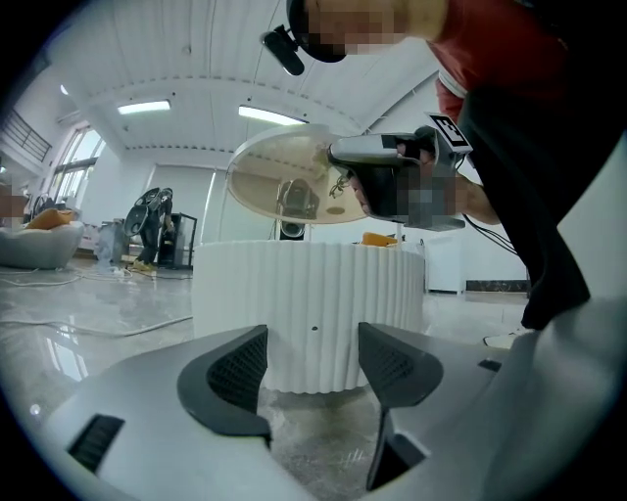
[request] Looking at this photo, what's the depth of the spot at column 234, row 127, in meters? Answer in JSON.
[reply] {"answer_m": 2.145}
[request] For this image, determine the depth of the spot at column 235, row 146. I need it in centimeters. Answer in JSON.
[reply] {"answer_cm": 261.1}
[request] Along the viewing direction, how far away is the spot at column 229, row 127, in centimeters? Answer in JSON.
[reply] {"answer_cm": 211.9}
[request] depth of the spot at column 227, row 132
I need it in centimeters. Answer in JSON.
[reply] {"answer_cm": 222.5}
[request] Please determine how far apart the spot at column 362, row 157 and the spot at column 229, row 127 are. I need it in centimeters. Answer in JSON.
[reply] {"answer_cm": 345.1}
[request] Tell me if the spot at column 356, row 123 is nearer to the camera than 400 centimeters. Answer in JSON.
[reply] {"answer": true}
